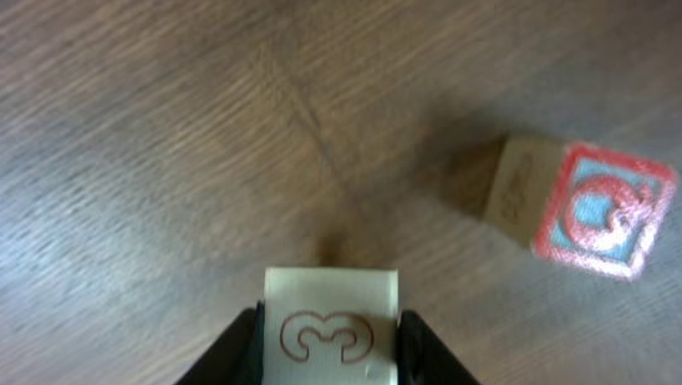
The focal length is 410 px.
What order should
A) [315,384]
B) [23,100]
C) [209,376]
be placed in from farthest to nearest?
[23,100]
[315,384]
[209,376]

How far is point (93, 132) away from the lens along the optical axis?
0.117 metres

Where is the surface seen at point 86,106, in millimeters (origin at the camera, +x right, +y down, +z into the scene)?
(-75, -25, 115)

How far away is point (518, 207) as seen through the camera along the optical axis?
0.360 feet

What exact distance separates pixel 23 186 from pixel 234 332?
0.090 meters

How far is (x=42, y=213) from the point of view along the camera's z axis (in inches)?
4.75

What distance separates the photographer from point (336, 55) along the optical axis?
117 mm

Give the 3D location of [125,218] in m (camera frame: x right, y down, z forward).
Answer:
(-0.067, 0.008, 0.122)

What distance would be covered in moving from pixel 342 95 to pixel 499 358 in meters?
0.103

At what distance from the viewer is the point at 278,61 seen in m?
0.116

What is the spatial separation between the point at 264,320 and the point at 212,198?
0.047m

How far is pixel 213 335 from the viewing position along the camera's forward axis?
5.18 inches

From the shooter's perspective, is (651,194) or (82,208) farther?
(82,208)

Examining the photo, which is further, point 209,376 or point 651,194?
point 651,194

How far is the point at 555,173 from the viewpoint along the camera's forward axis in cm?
9.8

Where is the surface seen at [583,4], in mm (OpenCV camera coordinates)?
(72, -56, 119)

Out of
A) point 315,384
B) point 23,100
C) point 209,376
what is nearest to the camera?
point 209,376

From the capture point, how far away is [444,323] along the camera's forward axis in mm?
136

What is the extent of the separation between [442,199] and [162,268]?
0.091 m

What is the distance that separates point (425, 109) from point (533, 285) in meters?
0.069

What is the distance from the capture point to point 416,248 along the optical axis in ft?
0.427

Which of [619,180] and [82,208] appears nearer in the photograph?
[619,180]

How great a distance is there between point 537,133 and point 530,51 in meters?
0.025
